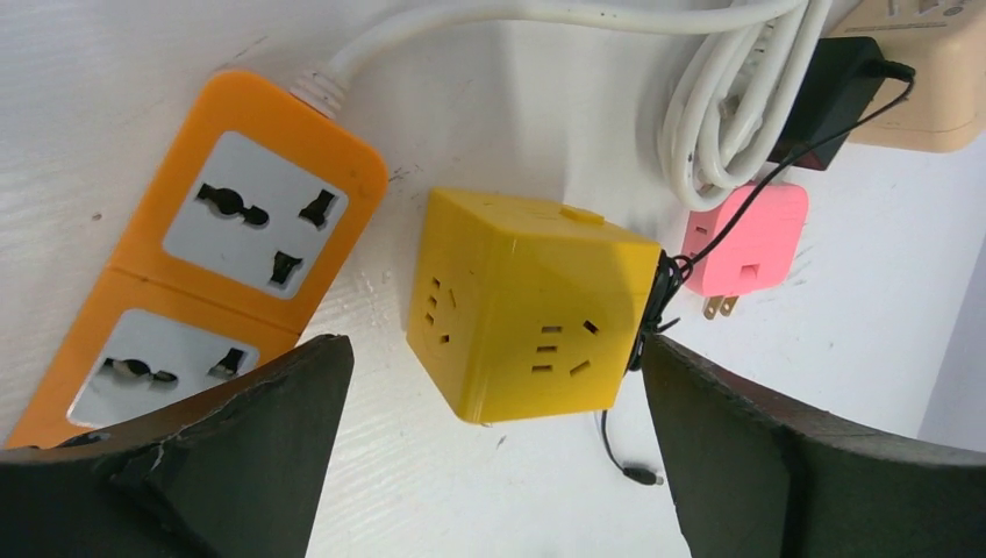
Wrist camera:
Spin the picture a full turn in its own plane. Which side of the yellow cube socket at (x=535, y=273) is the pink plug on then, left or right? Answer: right
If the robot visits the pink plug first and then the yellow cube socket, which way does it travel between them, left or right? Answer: left
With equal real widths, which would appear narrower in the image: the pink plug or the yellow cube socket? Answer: the pink plug
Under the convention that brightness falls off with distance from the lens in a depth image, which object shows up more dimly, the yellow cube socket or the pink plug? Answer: the pink plug
